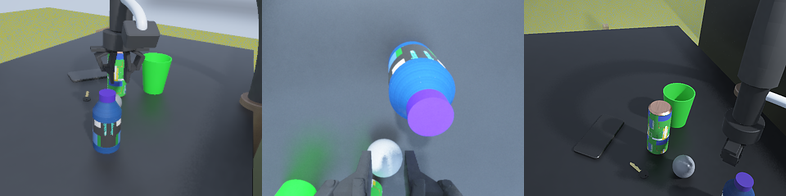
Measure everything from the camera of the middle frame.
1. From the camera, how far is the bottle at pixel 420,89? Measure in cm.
Somewhere near 13.6 centimeters.
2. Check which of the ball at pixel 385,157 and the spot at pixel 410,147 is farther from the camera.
It would be the spot at pixel 410,147.
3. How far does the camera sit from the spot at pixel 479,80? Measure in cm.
Its depth is about 24.6 centimeters.
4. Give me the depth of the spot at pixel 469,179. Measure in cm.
Roughly 32.6 centimeters from the viewpoint.
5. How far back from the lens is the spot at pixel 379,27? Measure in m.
It's about 0.215 meters away.
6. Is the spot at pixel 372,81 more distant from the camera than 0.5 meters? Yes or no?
no
